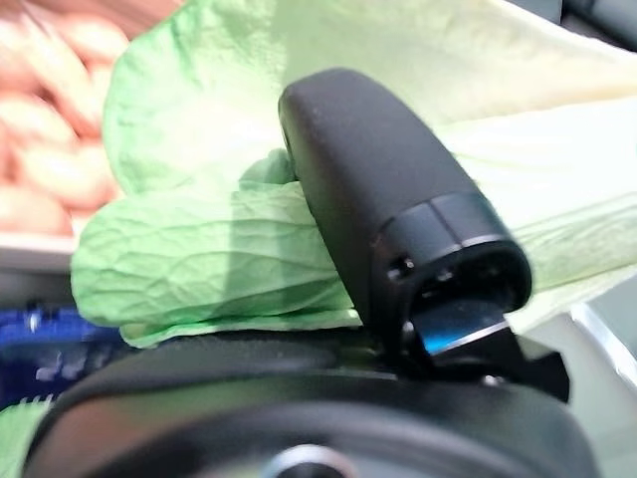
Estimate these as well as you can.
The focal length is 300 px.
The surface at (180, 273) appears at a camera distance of 8.7 cm.
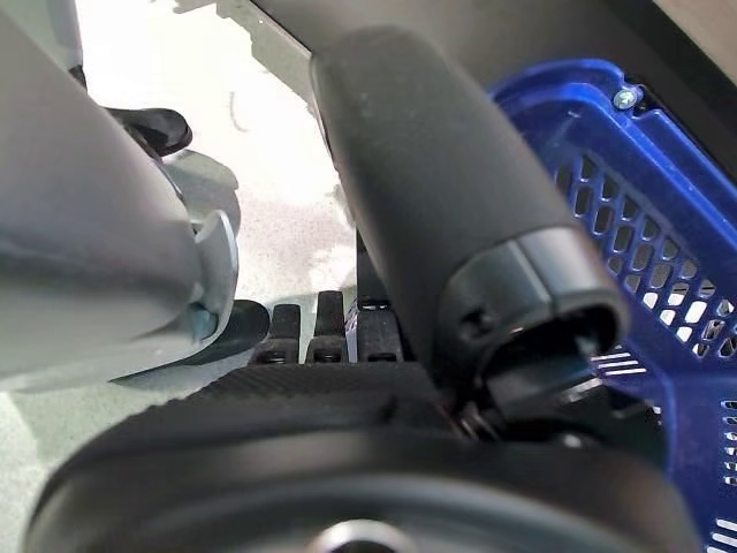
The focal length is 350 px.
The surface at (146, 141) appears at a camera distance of 42.8 cm.
